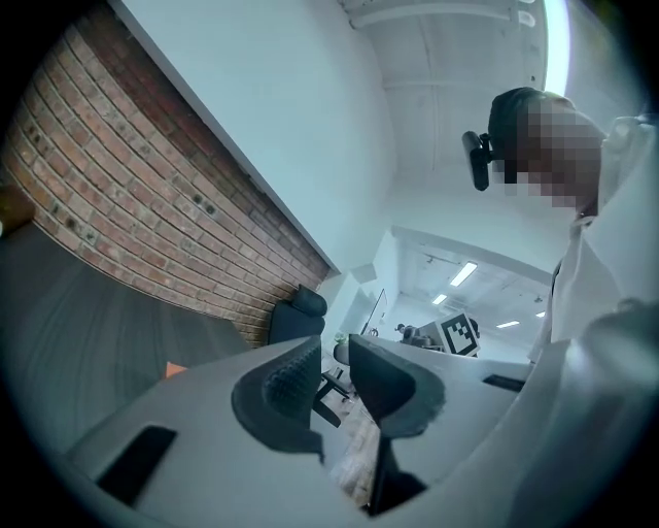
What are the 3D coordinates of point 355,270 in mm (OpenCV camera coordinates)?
(235, 85, 1401)

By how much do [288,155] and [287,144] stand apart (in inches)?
1.84

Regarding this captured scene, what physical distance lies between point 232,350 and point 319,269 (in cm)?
88.6

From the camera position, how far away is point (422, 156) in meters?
1.501

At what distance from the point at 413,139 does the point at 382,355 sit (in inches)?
85.20

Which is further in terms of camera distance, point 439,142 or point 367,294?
point 367,294

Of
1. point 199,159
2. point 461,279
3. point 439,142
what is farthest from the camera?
point 461,279

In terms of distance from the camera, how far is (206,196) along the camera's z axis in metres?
0.505

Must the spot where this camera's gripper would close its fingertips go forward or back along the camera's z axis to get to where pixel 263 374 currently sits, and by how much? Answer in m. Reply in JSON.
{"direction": "back", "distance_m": 0.050}

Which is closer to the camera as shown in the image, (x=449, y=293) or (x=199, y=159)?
(x=199, y=159)

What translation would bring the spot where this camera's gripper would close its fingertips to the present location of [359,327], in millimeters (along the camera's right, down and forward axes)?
(437, 932, 2080)

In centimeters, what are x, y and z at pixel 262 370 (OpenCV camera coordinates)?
(-3.3, 5.3, 6.3)

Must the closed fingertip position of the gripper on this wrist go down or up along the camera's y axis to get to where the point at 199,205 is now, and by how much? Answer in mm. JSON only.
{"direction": "up", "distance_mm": 276}

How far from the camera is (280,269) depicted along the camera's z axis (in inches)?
37.69

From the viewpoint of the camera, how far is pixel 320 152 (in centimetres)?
74.9

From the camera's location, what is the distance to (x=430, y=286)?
4136 mm

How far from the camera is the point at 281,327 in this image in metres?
0.871

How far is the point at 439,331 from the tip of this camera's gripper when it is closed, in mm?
135

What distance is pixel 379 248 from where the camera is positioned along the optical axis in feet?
4.448

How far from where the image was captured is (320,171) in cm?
79.8

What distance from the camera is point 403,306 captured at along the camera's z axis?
526.3 centimetres

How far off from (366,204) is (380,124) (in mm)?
821

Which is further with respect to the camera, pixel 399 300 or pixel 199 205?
pixel 399 300

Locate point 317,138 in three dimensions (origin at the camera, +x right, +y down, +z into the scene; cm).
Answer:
(-6.5, -65.0, 69.7)

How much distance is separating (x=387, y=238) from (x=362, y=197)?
0.494m

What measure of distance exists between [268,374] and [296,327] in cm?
100.3

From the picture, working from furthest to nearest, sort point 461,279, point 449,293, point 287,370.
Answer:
point 449,293 → point 461,279 → point 287,370
